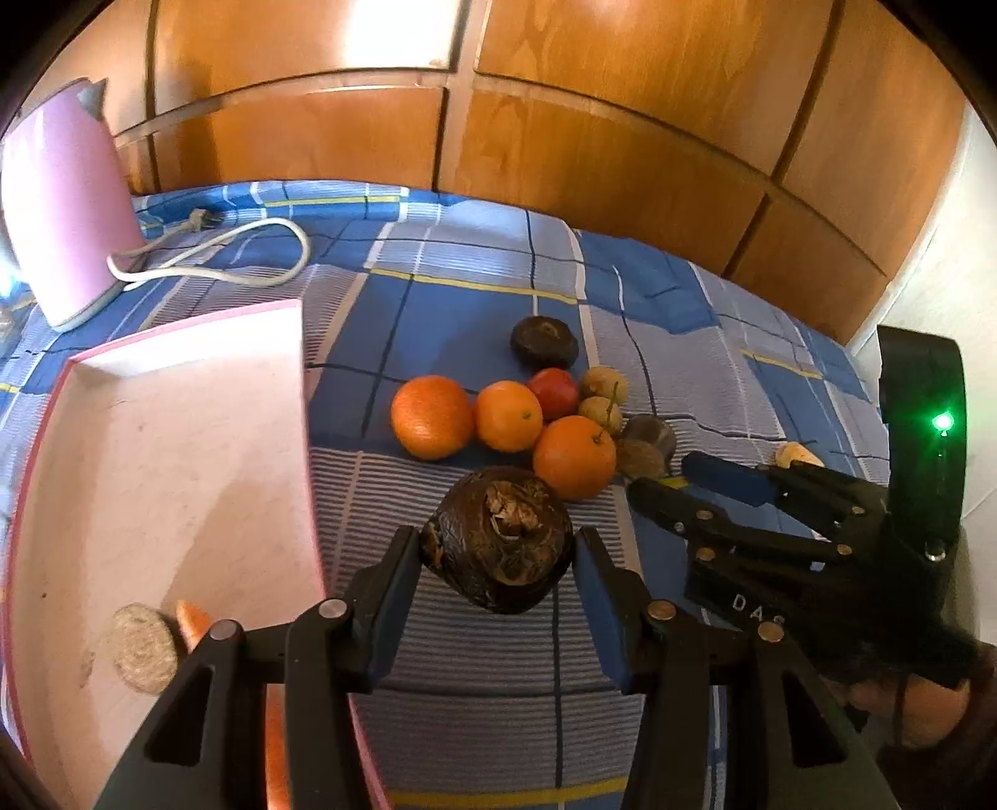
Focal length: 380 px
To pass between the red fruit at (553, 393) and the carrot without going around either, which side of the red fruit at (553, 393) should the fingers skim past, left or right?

Left.

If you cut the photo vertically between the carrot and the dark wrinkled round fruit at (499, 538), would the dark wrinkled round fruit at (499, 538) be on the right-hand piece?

Yes.

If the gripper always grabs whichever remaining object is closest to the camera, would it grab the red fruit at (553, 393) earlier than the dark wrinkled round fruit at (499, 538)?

No.

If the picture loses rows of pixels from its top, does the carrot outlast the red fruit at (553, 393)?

Yes.

